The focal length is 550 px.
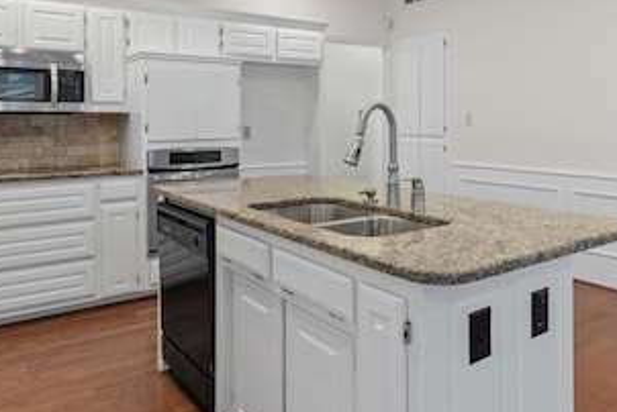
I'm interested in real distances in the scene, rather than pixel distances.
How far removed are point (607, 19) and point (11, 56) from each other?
433cm

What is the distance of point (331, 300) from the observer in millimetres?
1690

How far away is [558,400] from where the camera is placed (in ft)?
5.61

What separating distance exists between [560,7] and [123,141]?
3756 millimetres

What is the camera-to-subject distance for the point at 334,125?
21.6 feet

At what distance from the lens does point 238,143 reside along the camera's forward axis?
447 centimetres

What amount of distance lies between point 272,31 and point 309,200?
2724 mm

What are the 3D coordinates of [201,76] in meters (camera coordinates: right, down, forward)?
(-0.82, -1.02, 4.20)

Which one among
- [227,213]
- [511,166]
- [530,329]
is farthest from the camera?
[511,166]

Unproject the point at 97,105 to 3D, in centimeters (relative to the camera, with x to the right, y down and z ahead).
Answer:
(-153, -76, 405)

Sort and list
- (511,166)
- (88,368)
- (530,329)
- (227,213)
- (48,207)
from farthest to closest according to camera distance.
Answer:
(511,166)
(48,207)
(88,368)
(227,213)
(530,329)

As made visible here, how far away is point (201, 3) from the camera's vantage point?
476cm

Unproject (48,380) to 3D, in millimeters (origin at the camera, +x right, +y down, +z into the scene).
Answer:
(-1300, 846, 3042)

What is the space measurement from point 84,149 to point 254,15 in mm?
1755

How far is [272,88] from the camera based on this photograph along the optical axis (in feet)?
17.7

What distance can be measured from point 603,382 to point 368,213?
5.12ft

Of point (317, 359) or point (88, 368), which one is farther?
point (88, 368)

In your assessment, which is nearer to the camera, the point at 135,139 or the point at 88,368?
the point at 88,368

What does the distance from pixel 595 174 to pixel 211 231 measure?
10.6 feet

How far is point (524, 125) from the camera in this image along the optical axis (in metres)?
4.69

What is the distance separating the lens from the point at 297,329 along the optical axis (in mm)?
1935

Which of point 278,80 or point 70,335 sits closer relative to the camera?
point 70,335

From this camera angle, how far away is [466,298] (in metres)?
1.43
